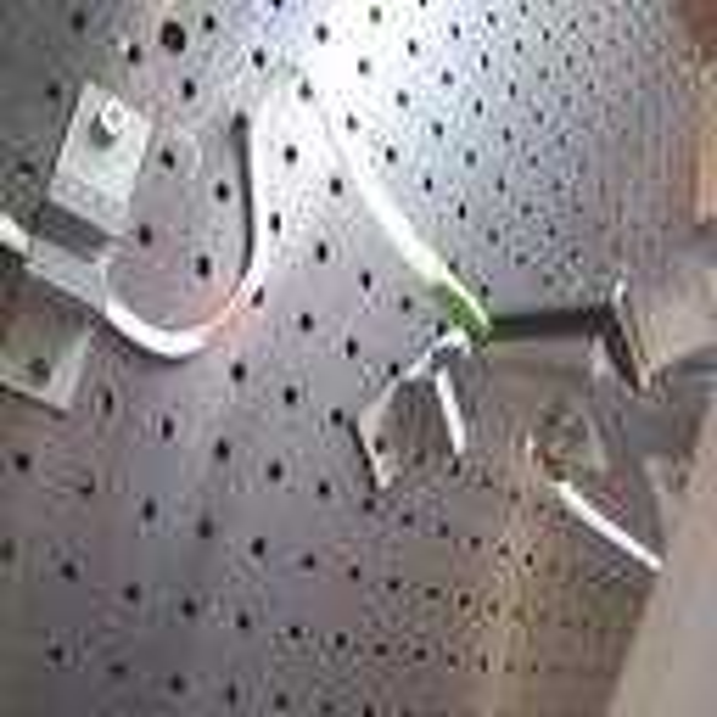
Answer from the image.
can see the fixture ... true
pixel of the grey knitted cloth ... no grey knitted cloth in this image
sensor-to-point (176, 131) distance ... 0.219 meters
